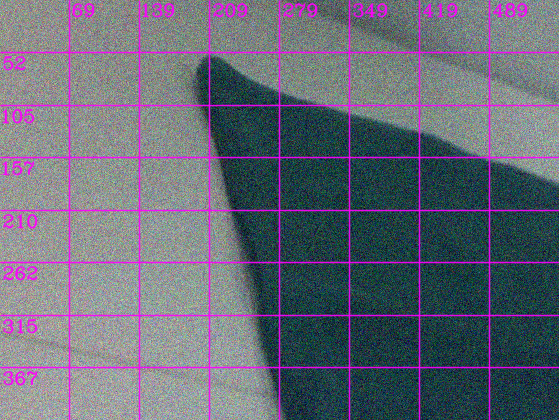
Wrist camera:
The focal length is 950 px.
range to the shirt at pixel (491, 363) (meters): 0.431
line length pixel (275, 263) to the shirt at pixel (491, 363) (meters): 0.108
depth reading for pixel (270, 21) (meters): 0.781
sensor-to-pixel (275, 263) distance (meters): 0.429
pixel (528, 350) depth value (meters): 0.456
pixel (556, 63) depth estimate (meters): 0.939
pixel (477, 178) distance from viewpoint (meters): 0.629
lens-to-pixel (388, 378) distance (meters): 0.386
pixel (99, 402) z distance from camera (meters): 0.310
